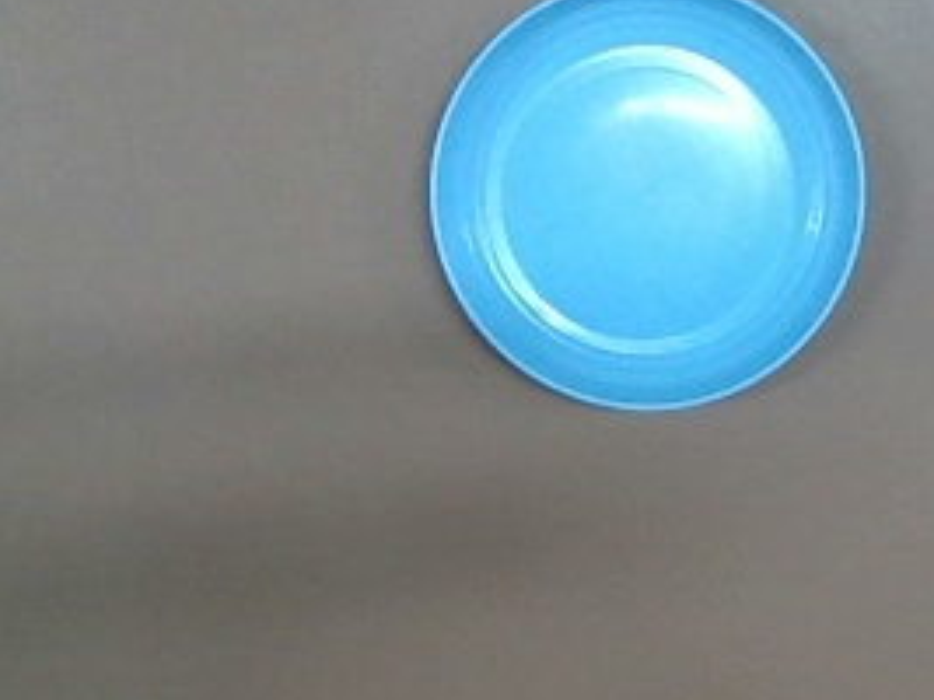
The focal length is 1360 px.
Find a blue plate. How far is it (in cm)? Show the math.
Pixel: (652, 162)
Endpoints: (432, 192), (865, 192)
Size in the image = 865 - 432 = 433 px
Physical size ~ 19.8 cm
Distance = focal length * physical size / size in the image = 1360 * 19.8 / 433 = 62.2 cm
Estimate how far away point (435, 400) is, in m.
0.656
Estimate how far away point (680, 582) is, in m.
0.665
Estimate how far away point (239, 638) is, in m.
0.679
